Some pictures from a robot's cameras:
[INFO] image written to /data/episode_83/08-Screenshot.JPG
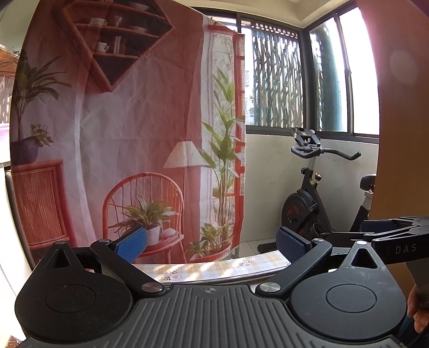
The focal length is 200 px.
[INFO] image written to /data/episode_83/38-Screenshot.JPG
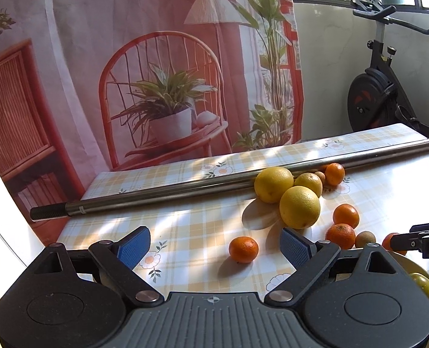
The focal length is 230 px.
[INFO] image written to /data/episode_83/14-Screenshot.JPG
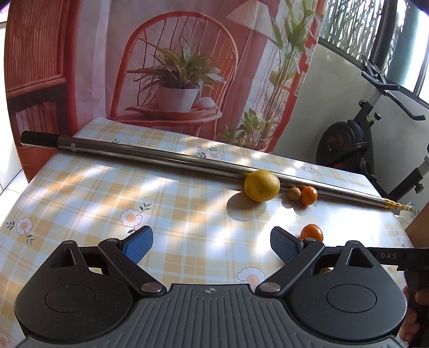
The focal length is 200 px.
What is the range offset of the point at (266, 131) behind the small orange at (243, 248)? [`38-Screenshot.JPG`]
Approximately 0.68 metres.
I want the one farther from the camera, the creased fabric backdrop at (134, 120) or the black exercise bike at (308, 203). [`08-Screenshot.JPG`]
The black exercise bike is more distant.
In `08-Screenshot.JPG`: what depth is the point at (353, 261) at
Depth: 0.07 metres.
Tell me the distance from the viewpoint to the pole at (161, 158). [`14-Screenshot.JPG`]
It's 0.33 metres away.
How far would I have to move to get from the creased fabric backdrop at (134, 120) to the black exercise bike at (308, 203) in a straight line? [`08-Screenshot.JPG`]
About 1.21 metres.
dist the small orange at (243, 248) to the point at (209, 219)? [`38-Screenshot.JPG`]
Roughly 0.10 metres.
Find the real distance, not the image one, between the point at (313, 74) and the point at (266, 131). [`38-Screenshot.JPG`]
Approximately 0.70 metres.
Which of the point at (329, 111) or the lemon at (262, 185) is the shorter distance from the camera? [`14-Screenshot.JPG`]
Going with the lemon at (262, 185).
